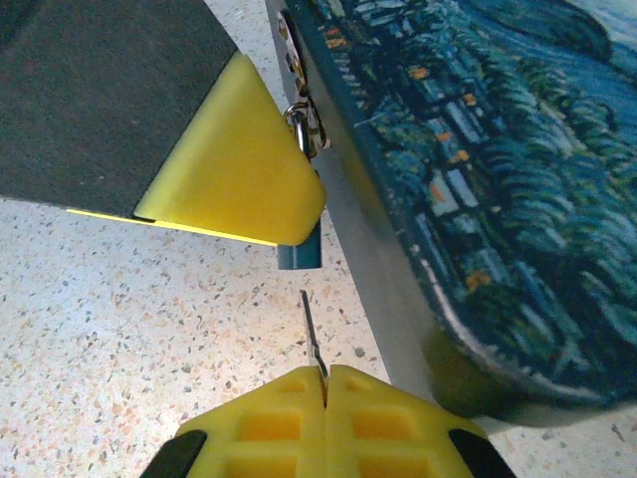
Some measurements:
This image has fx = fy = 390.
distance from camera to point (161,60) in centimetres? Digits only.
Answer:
6.7
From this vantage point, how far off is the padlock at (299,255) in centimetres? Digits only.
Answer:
9.5
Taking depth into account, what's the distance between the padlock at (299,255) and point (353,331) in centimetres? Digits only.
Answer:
6.0
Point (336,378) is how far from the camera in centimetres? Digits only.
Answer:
8.3
